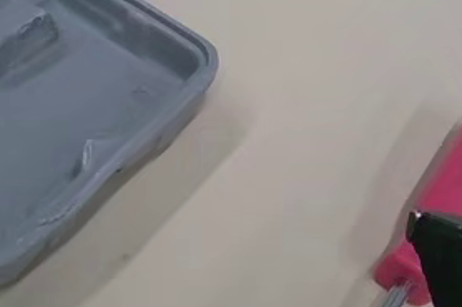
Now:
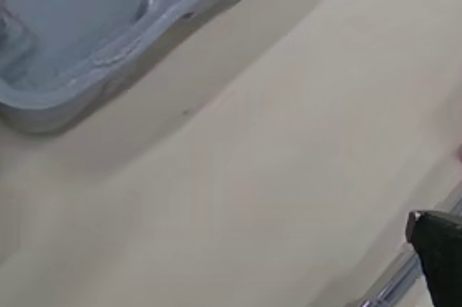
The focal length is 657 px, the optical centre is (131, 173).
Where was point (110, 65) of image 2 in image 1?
[52, 222]
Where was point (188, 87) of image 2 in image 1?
[124, 233]
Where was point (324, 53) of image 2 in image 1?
[243, 193]
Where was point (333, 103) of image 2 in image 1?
[254, 237]
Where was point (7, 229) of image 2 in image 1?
out of view
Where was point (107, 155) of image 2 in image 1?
[55, 303]
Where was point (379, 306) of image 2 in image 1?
out of view
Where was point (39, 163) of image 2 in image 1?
out of view
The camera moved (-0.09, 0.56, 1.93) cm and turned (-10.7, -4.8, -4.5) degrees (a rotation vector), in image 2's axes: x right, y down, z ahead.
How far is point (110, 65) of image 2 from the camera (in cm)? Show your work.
In image 1: (52, 222)
Lens distortion: small
Without the rotation = (52, 222) rotated by (10.7, 4.8, 4.5) degrees = (109, 95)
Parallax in y = 95 − 65 = 30 px
Pixels from centre = 95 − 173 = -78 px
Depth = (focal length × move down − pixels from centre × move ahead) ÷ parallax = (657 × 0.56 − (-78) × 1.93) ÷ 30 = (367.92 − (-150.54)) ÷ 30 = 518.46 ÷ 30 = 17.3 cm
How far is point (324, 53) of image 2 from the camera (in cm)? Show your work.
In image 1: (243, 193)
Lens distortion: small
Without the rotation = (243, 193) rotated by (10.7, 4.8, 4.5) degrees = (305, 80)
Parallax in y = 80 − 53 = 27 px
Pixels from centre = 80 − 173 = -93 px
Depth = (focal length × move down − pixels from centre × move ahead) ÷ parallax = (657 × 0.56 − (-93) × 1.93) ÷ 27 = (367.92 − (-179.49)) ÷ 27 = 547.41 ÷ 27 = 20.3 cm
